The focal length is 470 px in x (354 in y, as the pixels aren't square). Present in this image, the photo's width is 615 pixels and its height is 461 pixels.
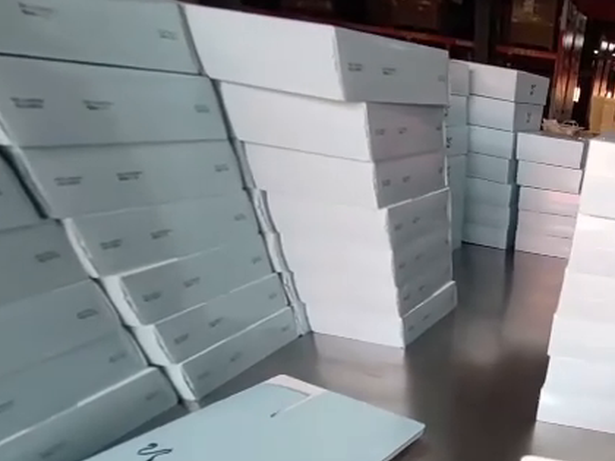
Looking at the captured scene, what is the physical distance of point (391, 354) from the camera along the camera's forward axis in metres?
0.730

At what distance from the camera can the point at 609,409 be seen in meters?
0.400

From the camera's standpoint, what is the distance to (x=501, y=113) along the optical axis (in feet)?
3.247

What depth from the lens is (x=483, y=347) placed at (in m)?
1.259

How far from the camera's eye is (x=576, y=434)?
0.437 m

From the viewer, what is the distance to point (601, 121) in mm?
3554

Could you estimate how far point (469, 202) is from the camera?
1102 millimetres

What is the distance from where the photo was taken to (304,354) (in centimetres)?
78.1

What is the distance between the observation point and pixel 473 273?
118.2 cm
